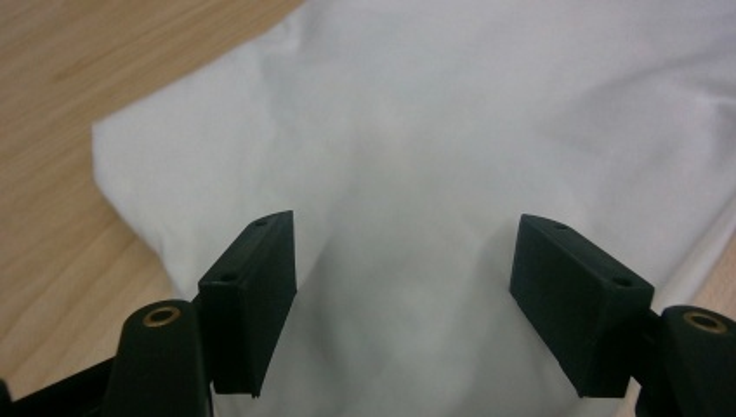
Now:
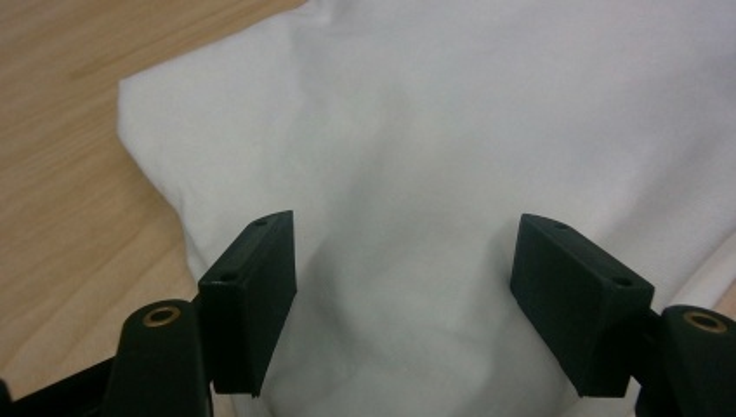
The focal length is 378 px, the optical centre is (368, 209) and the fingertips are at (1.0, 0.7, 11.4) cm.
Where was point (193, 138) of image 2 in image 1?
[157, 128]
